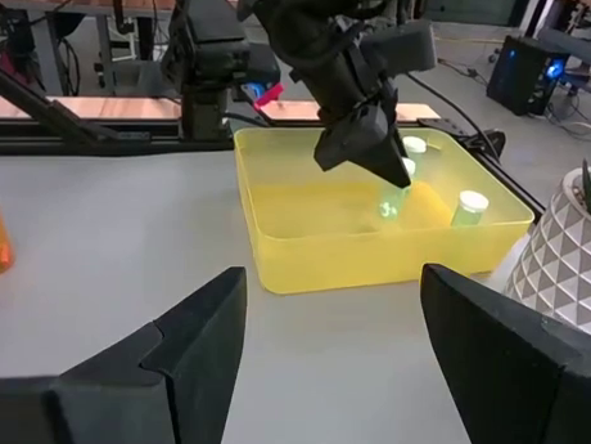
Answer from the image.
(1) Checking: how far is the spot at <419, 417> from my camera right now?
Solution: 278 millimetres
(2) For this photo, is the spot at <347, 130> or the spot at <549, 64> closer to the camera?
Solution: the spot at <347, 130>
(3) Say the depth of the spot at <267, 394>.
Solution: 281 millimetres
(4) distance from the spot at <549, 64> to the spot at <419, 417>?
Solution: 3307 millimetres
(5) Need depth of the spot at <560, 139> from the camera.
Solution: 2760 millimetres
